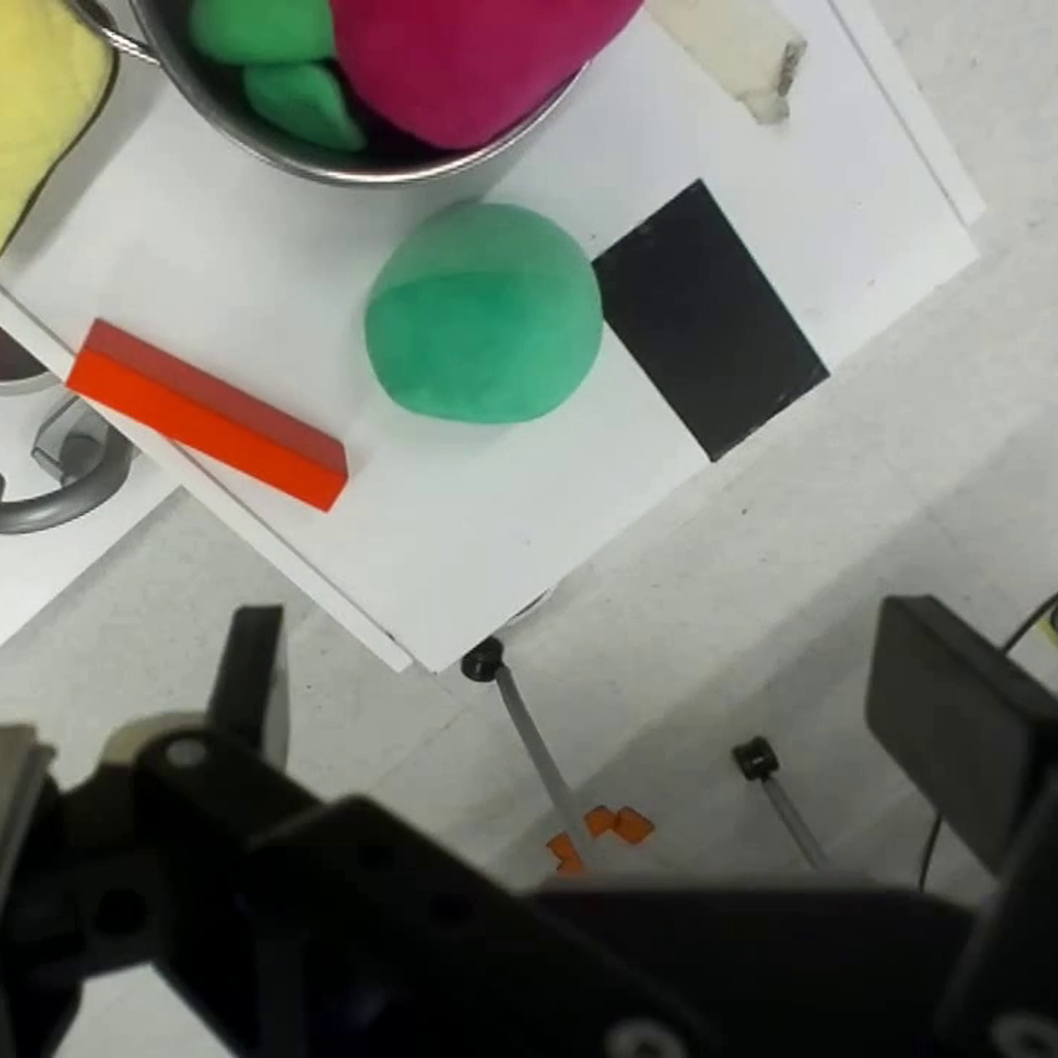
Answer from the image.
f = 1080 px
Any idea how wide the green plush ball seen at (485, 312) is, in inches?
~2.6 inches
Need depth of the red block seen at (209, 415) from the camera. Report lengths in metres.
~0.326 metres
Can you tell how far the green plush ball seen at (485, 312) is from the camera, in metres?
~0.289 metres
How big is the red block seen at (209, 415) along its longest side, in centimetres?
~8.9 centimetres
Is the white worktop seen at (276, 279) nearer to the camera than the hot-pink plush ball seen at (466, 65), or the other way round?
the hot-pink plush ball
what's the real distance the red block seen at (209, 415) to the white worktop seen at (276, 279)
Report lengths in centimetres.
~4.9 centimetres
